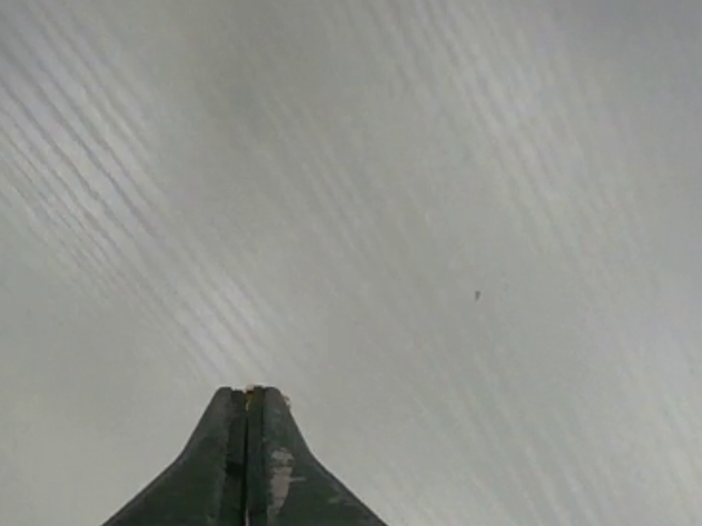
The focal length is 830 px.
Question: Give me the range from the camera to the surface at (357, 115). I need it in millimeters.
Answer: 205 millimeters.

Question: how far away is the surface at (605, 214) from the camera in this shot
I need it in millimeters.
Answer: 227 millimeters.

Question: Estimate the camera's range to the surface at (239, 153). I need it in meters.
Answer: 0.204 meters.

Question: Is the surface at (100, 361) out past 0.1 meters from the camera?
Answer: Yes.

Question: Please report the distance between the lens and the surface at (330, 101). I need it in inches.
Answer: 8.0 inches.

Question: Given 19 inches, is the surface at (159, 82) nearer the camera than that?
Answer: Yes.

